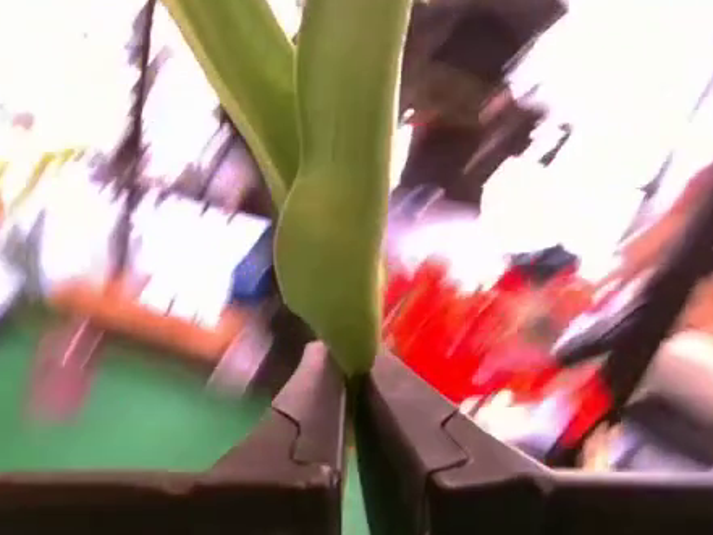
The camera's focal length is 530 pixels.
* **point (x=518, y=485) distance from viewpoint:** 4.2 cm
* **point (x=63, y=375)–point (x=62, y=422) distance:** 5.7 cm
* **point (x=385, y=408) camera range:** 7.6 cm
